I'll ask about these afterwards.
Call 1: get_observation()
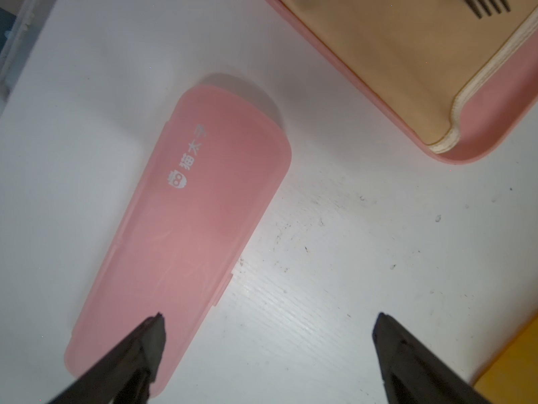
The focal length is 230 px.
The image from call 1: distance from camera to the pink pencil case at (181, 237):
5.8 inches
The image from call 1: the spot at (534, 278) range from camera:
7.6 inches
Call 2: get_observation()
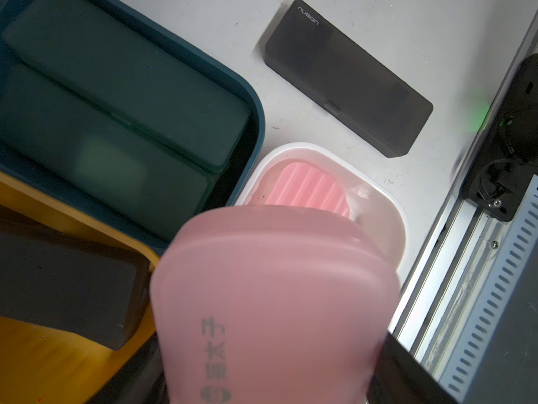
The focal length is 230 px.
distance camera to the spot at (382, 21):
10.9 inches
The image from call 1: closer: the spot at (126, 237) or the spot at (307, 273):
the spot at (126, 237)
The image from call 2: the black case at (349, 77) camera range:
9.8 inches
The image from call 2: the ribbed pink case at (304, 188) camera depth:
8.9 inches
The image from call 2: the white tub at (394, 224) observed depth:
8.8 inches
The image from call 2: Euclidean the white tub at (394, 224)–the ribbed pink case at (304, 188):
3.7 inches
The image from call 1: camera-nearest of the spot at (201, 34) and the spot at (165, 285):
the spot at (201, 34)
